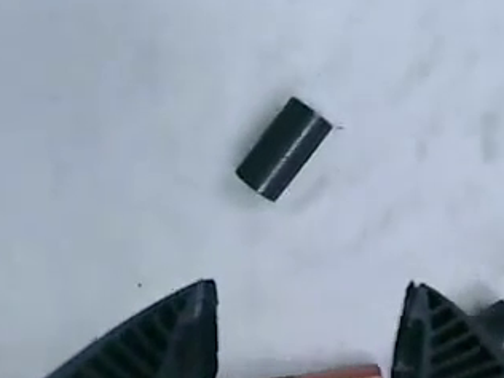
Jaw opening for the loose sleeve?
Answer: 1.8 cm
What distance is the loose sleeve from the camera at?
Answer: 24.5 cm
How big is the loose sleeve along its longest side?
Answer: 3.4 cm
